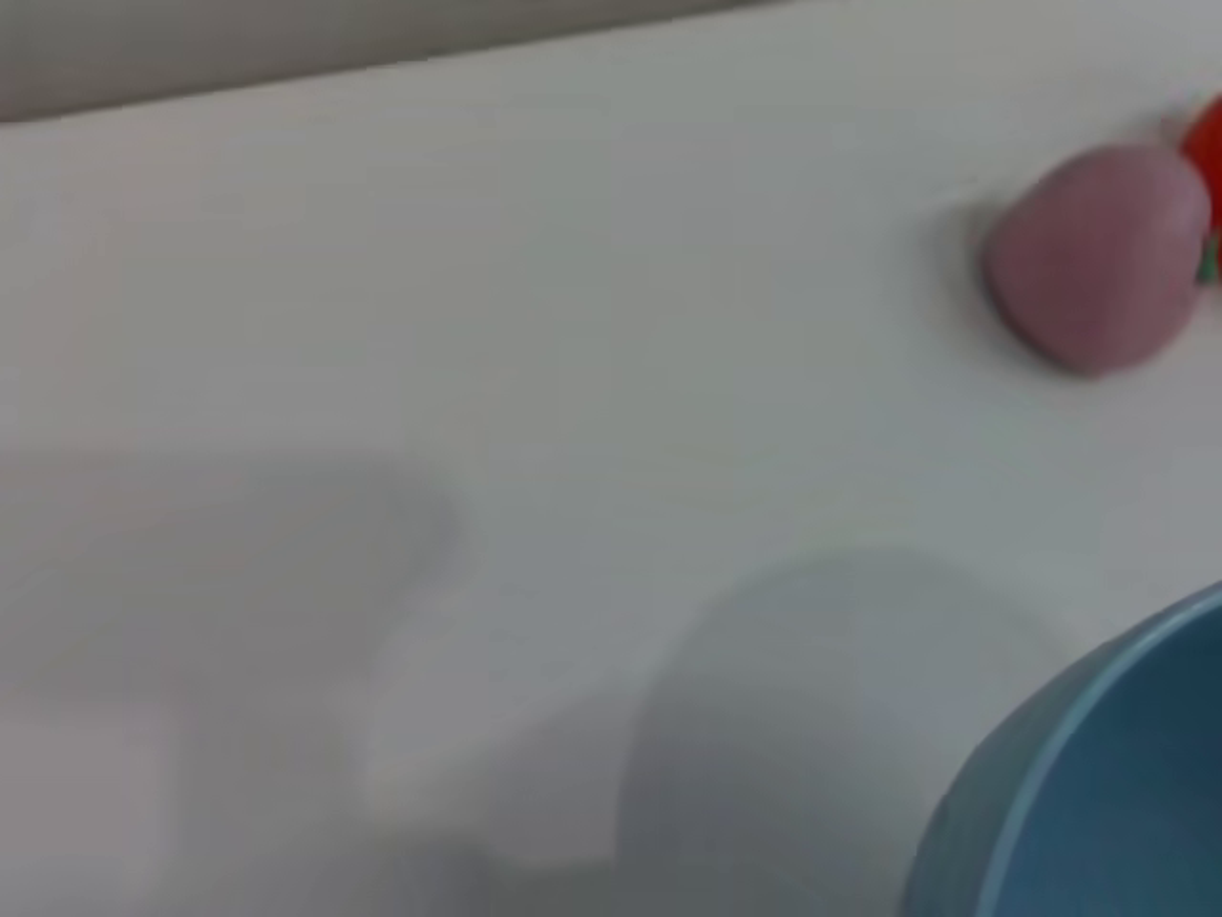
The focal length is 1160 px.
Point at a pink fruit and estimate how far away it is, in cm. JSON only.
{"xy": [1098, 258], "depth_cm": 32.2}
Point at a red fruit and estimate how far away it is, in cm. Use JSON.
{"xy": [1203, 144], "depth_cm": 39.2}
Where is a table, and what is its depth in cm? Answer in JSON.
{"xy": [480, 287], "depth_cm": 29.8}
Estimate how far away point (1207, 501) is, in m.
0.34
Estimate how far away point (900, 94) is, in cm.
38.4
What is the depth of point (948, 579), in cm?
30.0
